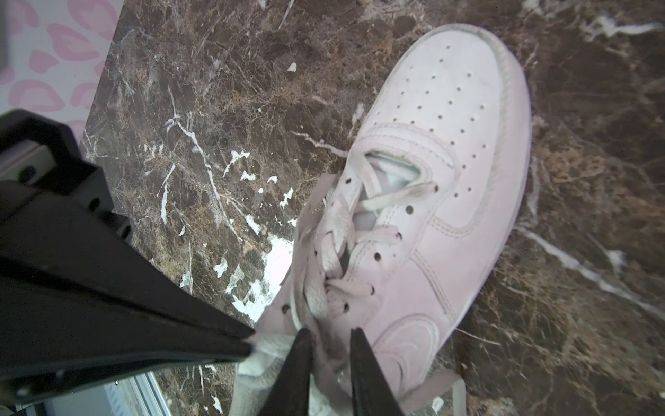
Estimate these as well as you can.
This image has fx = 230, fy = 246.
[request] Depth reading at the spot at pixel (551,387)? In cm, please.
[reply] It's about 14 centimetres away.
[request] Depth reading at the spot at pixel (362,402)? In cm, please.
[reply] It's about 6 centimetres away.
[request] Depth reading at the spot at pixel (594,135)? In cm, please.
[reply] It's about 13 centimetres away.
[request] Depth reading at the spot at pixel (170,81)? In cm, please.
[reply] It's about 31 centimetres away.
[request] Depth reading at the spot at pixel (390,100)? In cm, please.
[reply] It's about 13 centimetres away.
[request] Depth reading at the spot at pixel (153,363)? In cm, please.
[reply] It's about 9 centimetres away.
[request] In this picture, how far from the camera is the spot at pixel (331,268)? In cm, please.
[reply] Depth: 10 centimetres.
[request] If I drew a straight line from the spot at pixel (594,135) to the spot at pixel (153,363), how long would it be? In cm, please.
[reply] About 24 centimetres.
